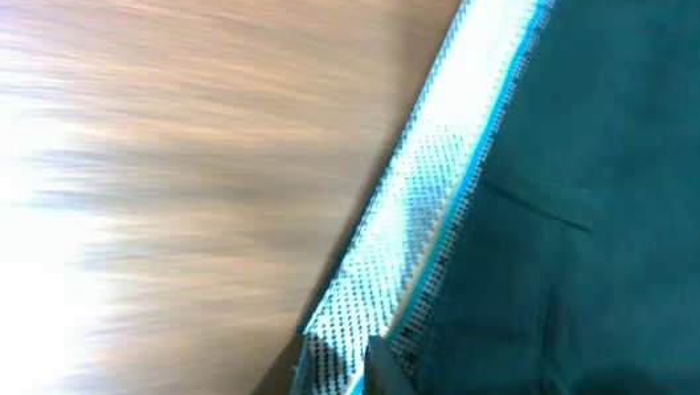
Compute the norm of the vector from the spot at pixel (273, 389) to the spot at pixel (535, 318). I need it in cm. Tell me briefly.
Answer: 9.5 centimetres or so.
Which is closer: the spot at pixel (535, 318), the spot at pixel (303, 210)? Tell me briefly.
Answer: the spot at pixel (303, 210)
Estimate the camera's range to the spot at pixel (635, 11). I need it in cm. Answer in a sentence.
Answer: The camera is 16.7 centimetres from the spot at pixel (635, 11).
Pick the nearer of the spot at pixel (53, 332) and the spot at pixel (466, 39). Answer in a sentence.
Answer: That's the spot at pixel (53, 332).
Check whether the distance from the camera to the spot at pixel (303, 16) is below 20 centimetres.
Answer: Yes.
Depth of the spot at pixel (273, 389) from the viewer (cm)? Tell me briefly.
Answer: Maybe 6.8 centimetres.
